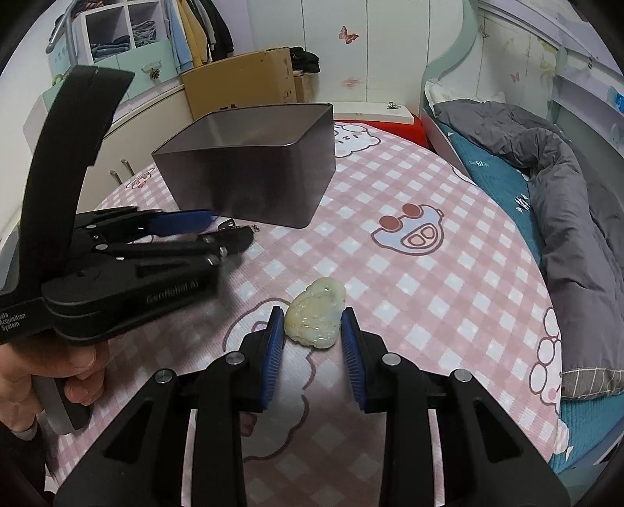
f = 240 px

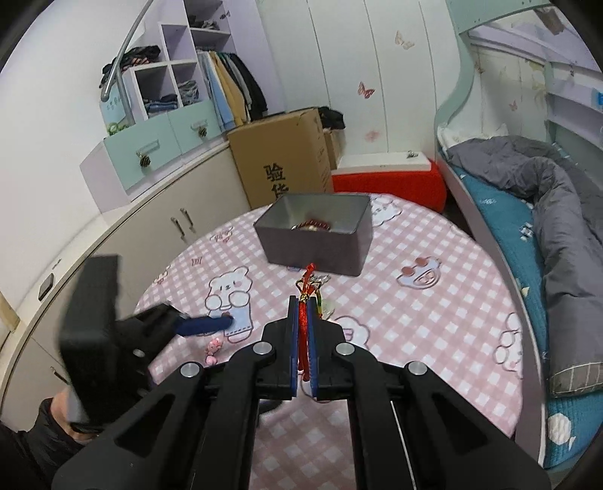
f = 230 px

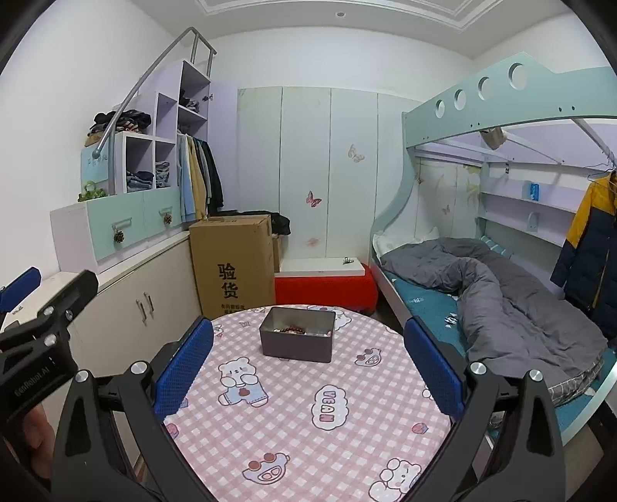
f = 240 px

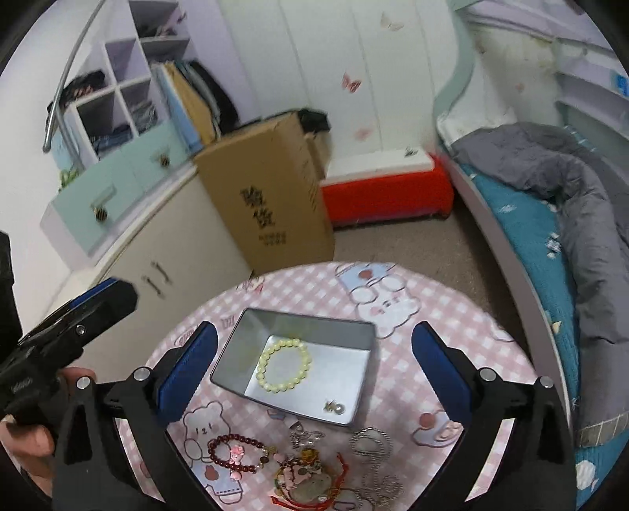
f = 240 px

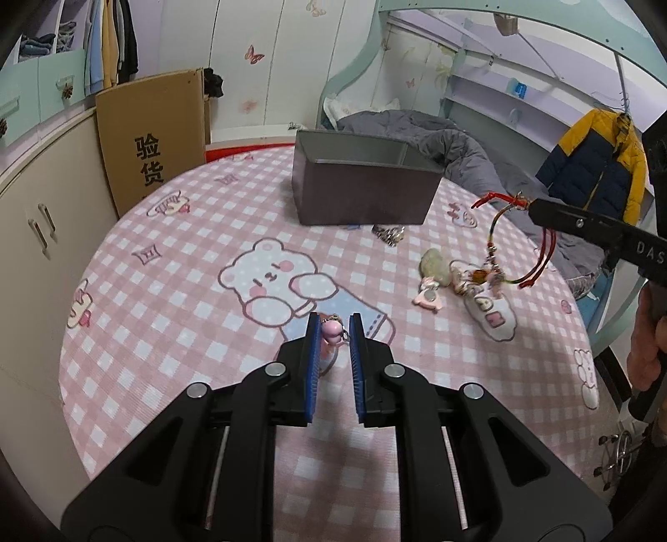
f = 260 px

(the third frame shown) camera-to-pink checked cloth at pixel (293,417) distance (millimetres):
310
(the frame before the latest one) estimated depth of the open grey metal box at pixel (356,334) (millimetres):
223
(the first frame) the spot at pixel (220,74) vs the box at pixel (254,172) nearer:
box at pixel (254,172)
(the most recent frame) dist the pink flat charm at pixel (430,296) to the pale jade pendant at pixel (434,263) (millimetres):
38
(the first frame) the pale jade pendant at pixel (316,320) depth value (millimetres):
121
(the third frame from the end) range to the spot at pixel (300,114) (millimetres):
1694
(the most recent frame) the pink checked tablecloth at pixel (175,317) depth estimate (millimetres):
149
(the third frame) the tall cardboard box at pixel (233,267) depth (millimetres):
1300
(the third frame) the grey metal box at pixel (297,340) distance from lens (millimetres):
430
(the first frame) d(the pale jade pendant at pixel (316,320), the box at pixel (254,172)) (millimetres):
102
